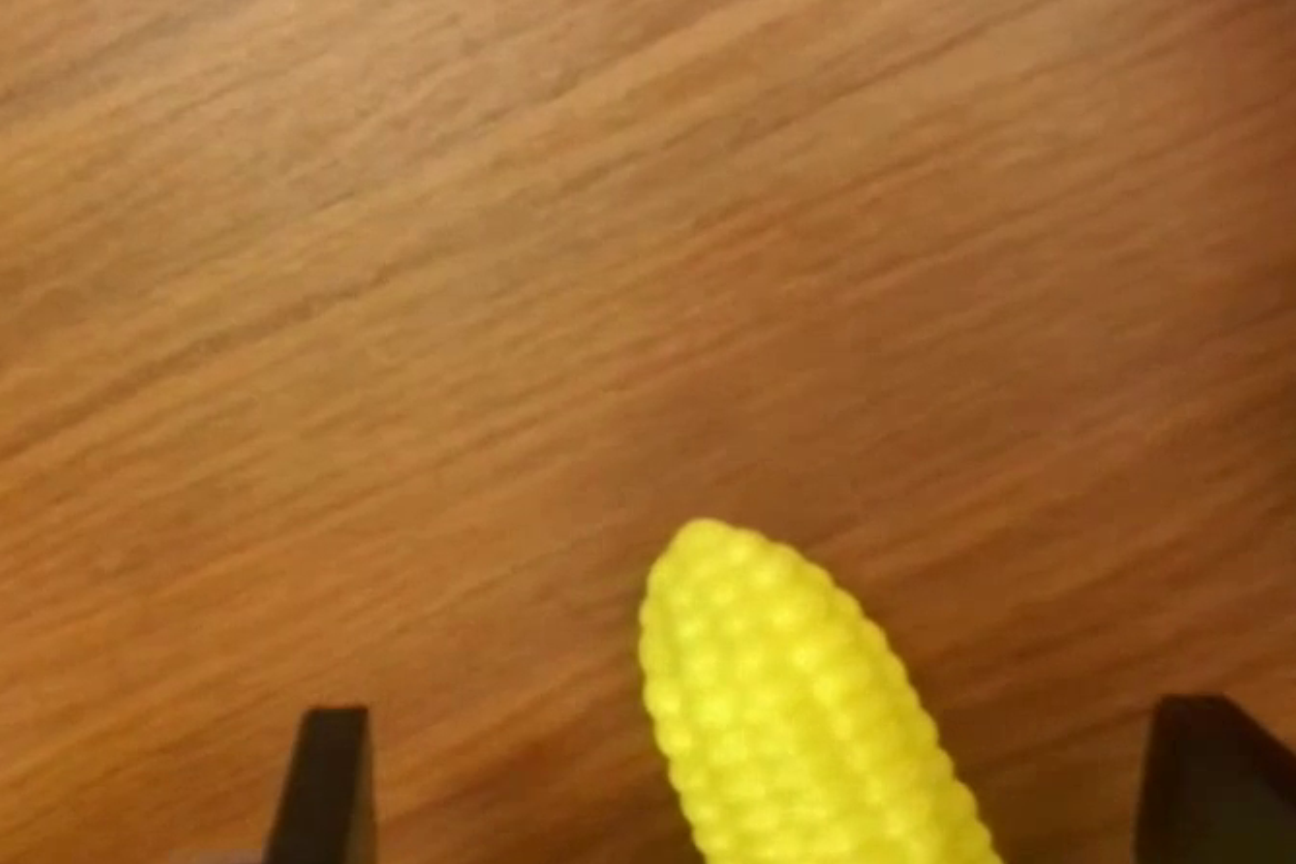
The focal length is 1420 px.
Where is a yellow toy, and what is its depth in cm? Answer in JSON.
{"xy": [851, 832], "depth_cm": 15.9}
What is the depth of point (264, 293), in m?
0.20
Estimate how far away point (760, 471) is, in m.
0.19
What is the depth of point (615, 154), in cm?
18.6
